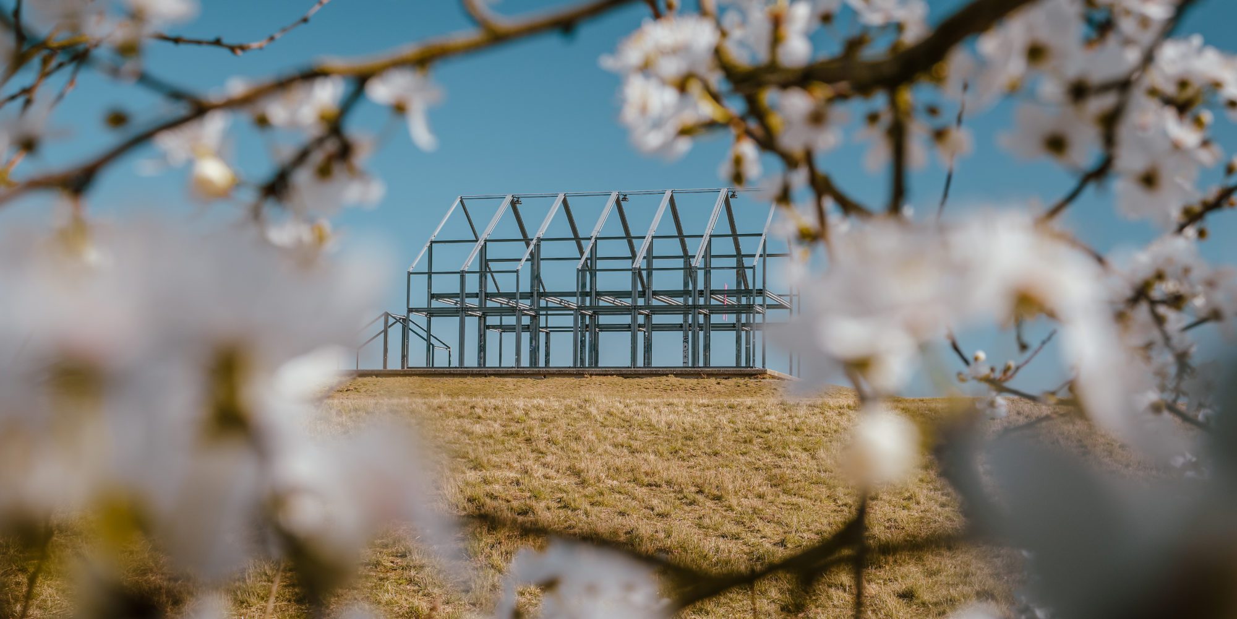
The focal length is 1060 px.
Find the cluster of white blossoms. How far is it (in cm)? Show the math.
Location: (958, 293)
Endpoints: (798, 281), (1117, 328)
Apparent size = sqrt((1117 - 798)^2 + (328 - 281)^2) = 322 px
Real size ≈ 6.3 cm
Distance = focal length * real size / apparent size = 1060 * 6.3 / 322 = 20.7 cm
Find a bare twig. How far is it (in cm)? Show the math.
Location: (898, 146)
Endpoints: (897, 213), (899, 85)
Apparent size = sqrt((899 - 897)^2 + (213 - 85)^2) = 128 px
Real size ≈ 3.3 cm
Distance = focal length * real size / apparent size = 1060 * 3.3 / 128 = 27.3 cm
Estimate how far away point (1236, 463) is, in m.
0.215
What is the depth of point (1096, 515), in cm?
21.1
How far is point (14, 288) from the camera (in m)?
0.171
